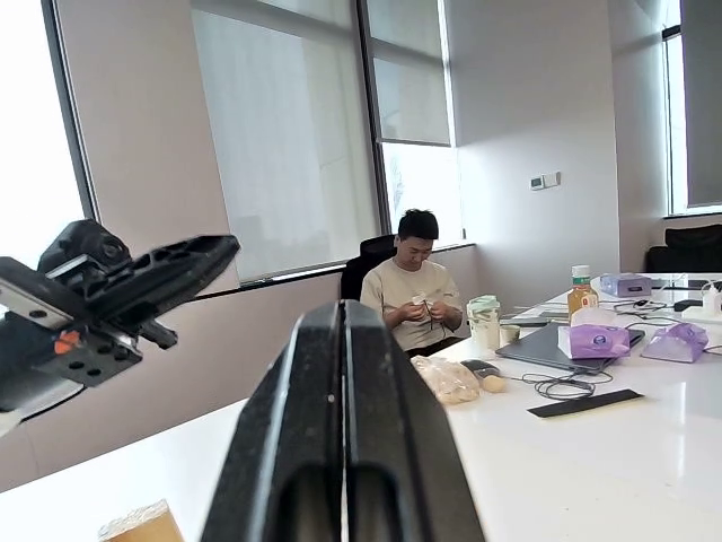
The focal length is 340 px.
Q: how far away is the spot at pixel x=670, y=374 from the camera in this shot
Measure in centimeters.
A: 70.3cm
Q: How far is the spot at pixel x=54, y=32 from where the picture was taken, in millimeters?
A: 1157mm
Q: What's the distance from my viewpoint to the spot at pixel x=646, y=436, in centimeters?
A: 53.0cm
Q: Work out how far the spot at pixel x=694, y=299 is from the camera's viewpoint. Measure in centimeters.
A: 107.5cm
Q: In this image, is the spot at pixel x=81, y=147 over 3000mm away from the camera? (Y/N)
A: N
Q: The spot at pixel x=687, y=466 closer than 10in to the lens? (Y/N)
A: N
